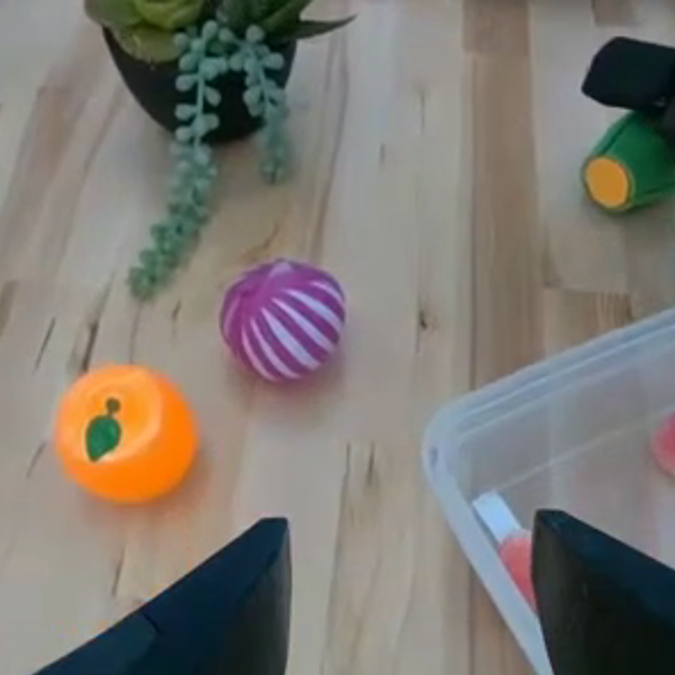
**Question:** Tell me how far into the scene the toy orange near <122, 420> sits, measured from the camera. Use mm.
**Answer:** 272

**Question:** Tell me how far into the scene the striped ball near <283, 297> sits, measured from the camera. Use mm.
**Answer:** 303

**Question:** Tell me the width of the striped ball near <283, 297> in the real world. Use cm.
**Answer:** 5.1

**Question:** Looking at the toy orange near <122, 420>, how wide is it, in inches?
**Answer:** 2.1

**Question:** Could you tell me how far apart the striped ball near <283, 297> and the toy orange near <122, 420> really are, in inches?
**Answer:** 3.2

